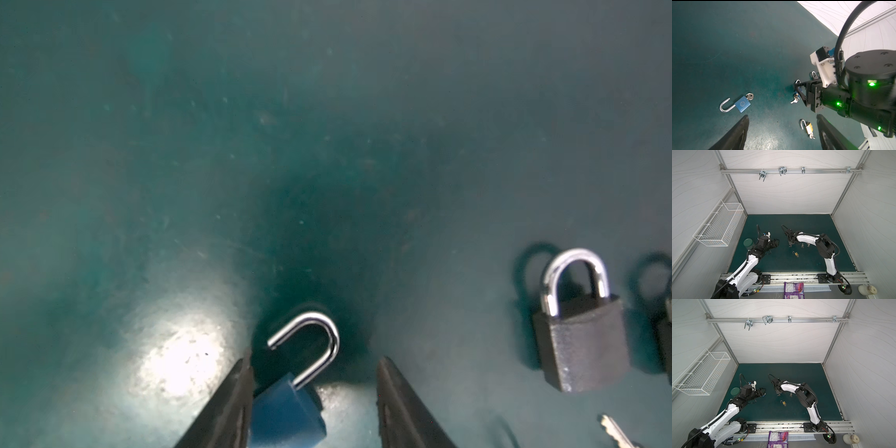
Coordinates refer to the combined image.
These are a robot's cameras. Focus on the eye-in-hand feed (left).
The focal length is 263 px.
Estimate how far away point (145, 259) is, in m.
0.094
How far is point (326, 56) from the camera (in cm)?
9.5
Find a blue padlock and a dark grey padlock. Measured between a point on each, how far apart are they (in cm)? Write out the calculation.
Blue padlock: at (284, 419), depth ≈ 9.3 cm
Dark grey padlock: at (579, 342), depth ≈ 10.1 cm
Difference in the image plane ≈ 11.4 cm
Depth difference = 10.1 − 9.3 = 0.8 cm
Distance = √(difference in the image plane² + depth difference²) = √(11.4² + 0.8²) = 11.4 cm
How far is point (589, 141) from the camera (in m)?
0.107
